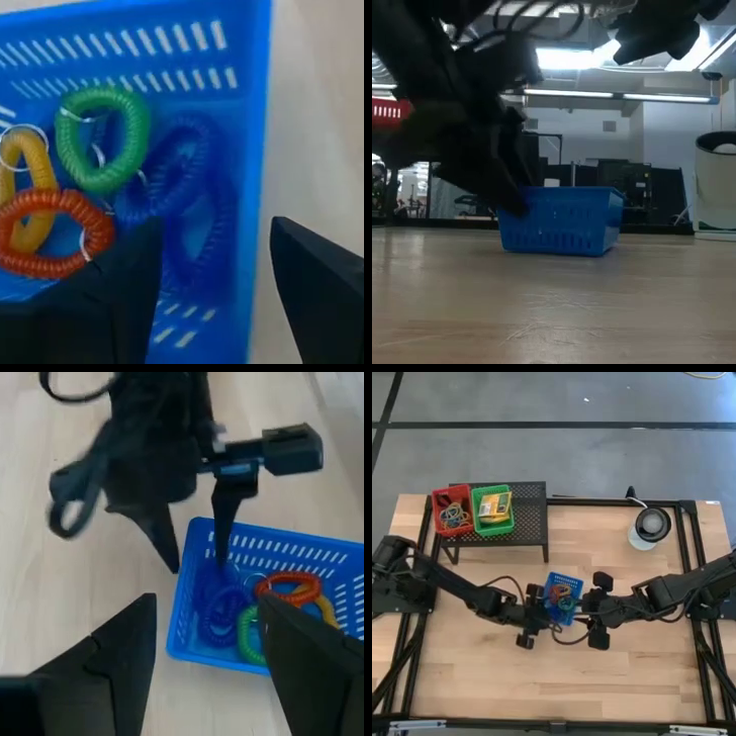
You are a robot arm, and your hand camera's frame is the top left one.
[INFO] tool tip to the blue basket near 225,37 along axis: 39 millimeters
